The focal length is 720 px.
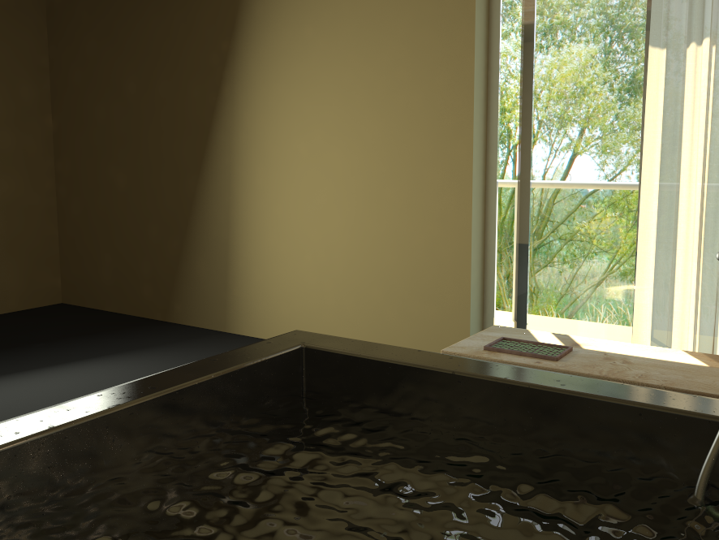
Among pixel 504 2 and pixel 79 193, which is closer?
pixel 504 2

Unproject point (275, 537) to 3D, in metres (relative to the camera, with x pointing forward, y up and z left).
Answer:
(0.98, -0.36, 0.11)

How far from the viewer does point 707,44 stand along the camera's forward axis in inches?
116

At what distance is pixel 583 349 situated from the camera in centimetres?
280

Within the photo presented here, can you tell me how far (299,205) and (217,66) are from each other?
3.53 feet

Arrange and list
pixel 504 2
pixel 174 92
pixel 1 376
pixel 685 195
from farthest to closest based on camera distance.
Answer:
pixel 174 92
pixel 1 376
pixel 504 2
pixel 685 195

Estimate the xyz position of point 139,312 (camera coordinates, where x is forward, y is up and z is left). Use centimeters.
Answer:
(528, -31, 160)

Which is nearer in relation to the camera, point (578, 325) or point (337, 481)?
point (337, 481)

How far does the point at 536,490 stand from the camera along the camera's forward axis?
110 cm

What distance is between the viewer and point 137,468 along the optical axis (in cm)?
119

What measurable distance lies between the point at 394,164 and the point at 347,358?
257 centimetres

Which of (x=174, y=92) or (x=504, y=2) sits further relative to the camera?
(x=174, y=92)

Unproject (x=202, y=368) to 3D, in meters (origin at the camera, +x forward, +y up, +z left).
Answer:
(1.35, -0.18, 0.29)

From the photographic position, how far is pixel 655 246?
10.4 feet

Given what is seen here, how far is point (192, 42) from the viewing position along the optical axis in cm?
465

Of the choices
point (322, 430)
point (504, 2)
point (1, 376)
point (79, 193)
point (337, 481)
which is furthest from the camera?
point (79, 193)

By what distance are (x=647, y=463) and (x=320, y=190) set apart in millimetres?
3235

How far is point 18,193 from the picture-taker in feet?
17.8

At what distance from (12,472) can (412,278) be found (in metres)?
3.04

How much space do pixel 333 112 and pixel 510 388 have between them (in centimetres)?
306

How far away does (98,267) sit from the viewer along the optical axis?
5485 mm

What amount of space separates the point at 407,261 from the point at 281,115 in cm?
121

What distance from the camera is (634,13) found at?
328 centimetres
